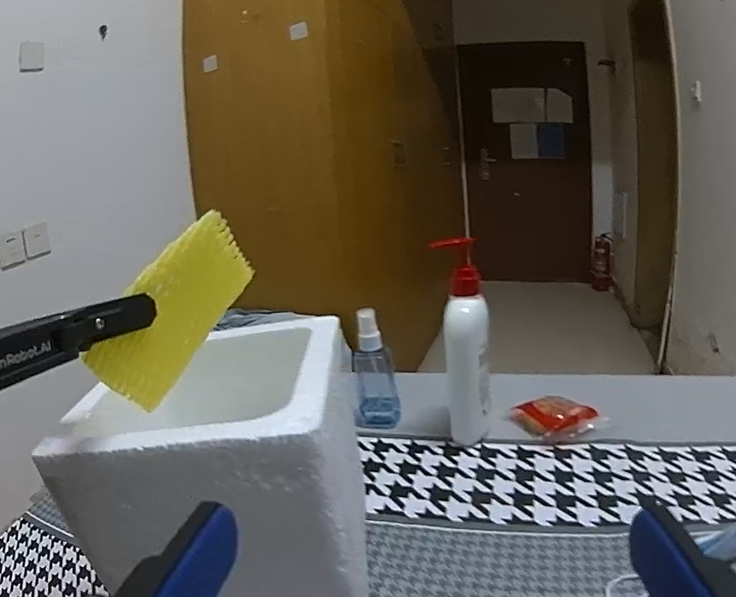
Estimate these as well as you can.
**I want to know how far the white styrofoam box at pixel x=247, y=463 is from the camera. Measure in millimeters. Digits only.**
205

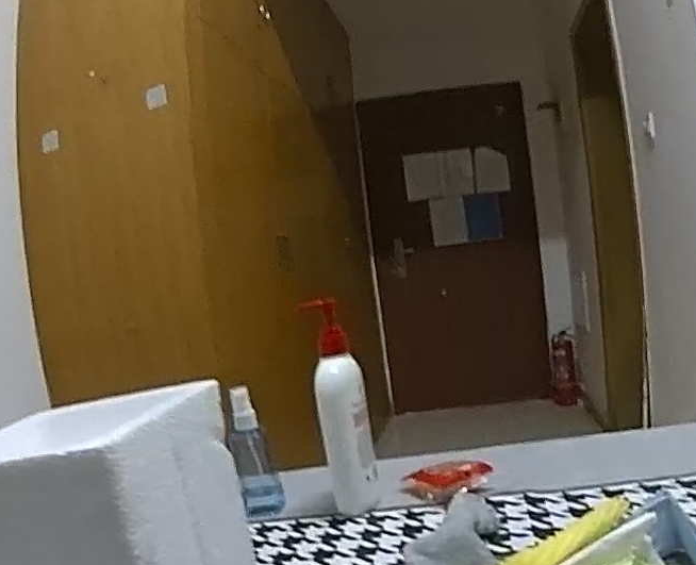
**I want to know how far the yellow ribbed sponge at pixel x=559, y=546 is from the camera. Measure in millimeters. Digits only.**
335

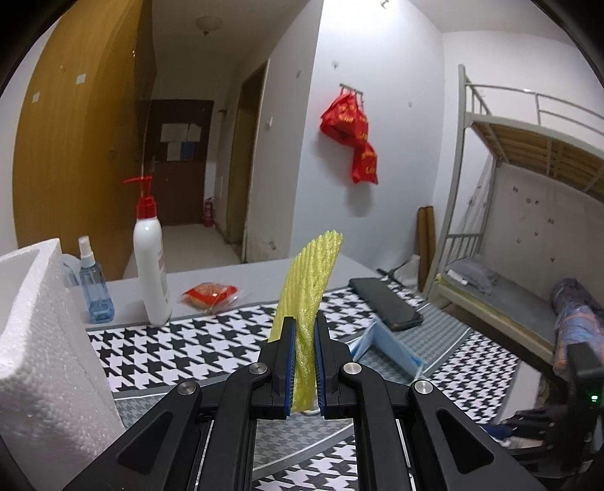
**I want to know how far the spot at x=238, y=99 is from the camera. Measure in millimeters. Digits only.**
2226

